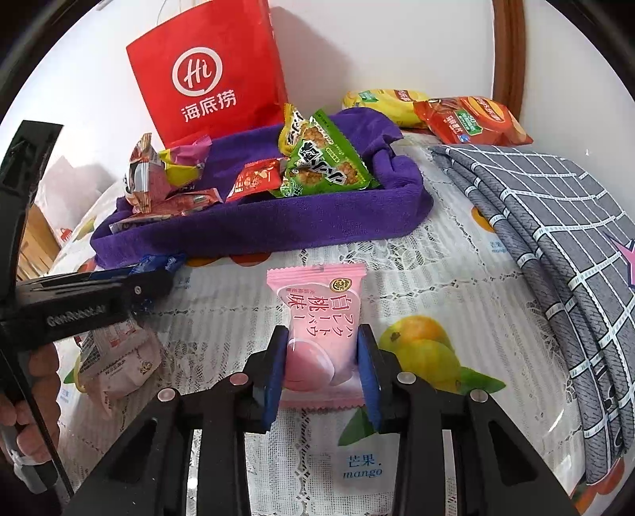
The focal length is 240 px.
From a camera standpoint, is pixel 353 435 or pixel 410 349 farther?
pixel 410 349

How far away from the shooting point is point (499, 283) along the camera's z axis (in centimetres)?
13.1

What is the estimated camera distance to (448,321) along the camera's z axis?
122 millimetres

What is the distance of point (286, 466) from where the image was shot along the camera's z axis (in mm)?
83

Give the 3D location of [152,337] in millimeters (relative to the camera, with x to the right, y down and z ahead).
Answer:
(-114, 46, 131)

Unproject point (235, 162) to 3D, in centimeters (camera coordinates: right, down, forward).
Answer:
(-11.7, -14.5, 29.3)

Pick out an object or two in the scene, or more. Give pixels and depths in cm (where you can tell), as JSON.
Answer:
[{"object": "folded grey checked cloth", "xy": [556, 246]}, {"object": "fruit-print lace tablecloth", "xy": [437, 278]}, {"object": "purple towel", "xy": [254, 230], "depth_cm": 16.3}, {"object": "blue packet", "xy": [159, 262], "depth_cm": 16.9}, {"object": "pink peach-flavour packet", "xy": [322, 334], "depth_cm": 10.7}]

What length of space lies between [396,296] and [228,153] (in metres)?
0.301

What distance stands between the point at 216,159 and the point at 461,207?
12.45 inches

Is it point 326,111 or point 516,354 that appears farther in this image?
point 326,111

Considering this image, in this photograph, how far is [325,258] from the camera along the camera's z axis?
165mm

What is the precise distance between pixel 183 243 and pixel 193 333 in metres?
0.075

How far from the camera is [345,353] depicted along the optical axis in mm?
103

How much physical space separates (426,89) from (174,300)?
54.8 cm

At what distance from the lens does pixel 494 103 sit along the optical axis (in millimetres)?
248

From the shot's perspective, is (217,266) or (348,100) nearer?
(217,266)

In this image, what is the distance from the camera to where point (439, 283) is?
139mm

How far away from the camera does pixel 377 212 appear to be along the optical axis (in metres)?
0.152
